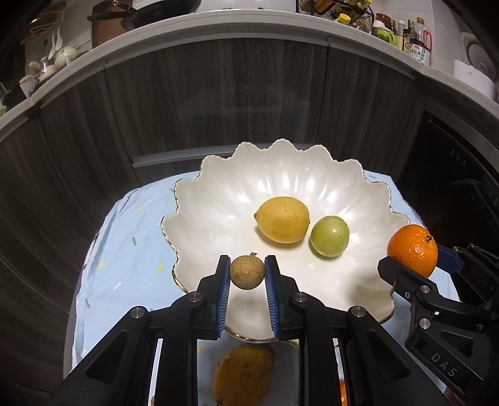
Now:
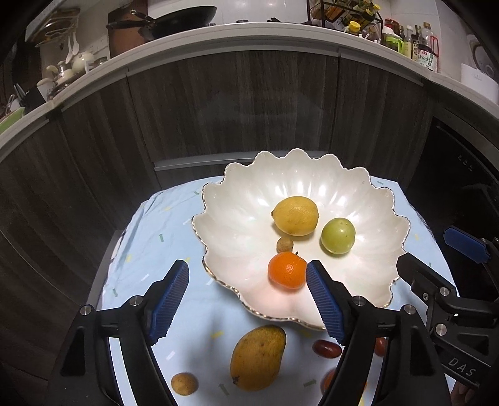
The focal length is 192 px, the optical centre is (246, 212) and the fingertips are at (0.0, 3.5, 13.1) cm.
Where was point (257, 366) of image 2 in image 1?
[242, 388]
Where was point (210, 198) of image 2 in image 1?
[183, 195]
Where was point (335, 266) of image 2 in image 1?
[327, 270]
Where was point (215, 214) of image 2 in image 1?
[189, 214]
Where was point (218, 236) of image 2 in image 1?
[193, 239]
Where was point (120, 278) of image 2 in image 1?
[93, 287]
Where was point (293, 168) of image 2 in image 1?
[277, 161]
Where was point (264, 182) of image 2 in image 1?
[246, 177]
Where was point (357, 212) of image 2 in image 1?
[349, 208]
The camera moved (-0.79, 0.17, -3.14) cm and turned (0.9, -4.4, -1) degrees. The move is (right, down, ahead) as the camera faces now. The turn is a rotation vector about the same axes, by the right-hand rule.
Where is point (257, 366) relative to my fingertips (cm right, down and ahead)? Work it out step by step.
In image 1: (242, 388)
Lens distortion: too large to triangulate
Depth ≈ 13.3 cm
Right of the camera ≈ 1.0 cm
Down from the camera ≈ 13.9 cm
Offset = (right, down, depth) − fingertips = (1.0, 13.9, 13.3) − (0.0, 3.5, 13.1) = (1.0, 10.4, 0.2) cm
If I closed now, would that point be between the fingertips? no
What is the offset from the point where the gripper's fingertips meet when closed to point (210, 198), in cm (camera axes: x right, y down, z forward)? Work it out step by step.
In image 1: (183, 195)
Lens distortion: too large to triangulate
Depth ≈ 25.9 cm
Right of the camera ≈ -5.0 cm
Down from the camera ≈ -2.0 cm
Offset = (right, down, depth) − fingertips = (-5.0, -2.0, 25.9) − (0.0, 3.5, 13.1) = (-5.0, -5.5, 12.8) cm
If I closed now, would that point be between the fingertips? no
